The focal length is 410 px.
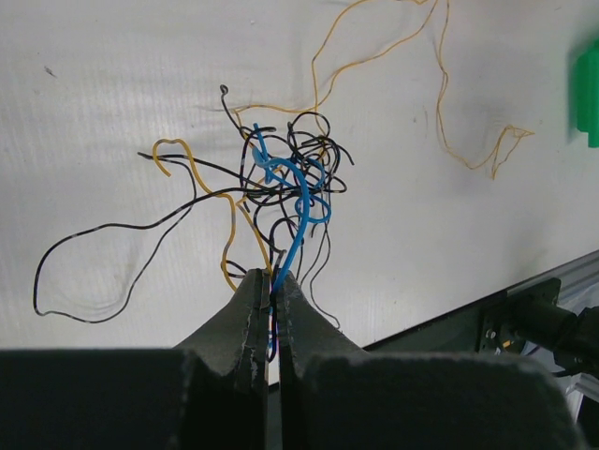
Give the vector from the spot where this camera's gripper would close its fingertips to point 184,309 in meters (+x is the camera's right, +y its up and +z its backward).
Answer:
(-0.080, -0.047, -0.165)

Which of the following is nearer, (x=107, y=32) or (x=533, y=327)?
(x=107, y=32)

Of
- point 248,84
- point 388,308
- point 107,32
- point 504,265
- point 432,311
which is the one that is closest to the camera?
point 107,32

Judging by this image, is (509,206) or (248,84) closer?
(248,84)

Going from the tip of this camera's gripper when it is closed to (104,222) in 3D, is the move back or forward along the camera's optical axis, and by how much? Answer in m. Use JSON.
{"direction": "forward", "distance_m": 0.115}

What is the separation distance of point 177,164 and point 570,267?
67.0 cm

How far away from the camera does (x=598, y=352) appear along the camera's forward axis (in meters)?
0.51

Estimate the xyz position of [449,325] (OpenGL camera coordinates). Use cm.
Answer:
(18.8, -12.7, -52.5)

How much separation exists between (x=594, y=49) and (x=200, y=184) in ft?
1.71

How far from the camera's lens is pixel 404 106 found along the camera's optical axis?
0.39m

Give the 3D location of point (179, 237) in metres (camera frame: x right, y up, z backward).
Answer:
(-0.089, -0.009, -0.296)

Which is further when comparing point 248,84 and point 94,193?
point 248,84

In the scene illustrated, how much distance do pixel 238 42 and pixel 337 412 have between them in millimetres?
294

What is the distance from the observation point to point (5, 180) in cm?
22.7

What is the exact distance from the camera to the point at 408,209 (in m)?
0.42

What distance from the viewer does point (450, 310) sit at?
0.52 m

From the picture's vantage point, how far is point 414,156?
0.41 m

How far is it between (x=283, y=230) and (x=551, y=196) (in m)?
0.43

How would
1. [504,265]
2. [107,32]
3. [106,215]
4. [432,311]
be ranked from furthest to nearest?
[504,265] → [432,311] → [106,215] → [107,32]

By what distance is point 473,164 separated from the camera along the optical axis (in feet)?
1.53

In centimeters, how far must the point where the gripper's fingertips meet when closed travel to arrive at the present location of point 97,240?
17.0

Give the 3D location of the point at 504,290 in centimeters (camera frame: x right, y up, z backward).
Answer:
(28.4, -9.1, -58.2)

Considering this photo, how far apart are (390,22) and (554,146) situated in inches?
13.05

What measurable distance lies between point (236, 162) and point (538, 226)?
0.47m

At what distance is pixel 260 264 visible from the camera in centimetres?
34.3

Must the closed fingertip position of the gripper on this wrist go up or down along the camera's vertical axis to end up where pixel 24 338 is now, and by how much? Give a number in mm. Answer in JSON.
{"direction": "down", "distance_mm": 55}

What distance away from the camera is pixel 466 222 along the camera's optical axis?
48.6 centimetres
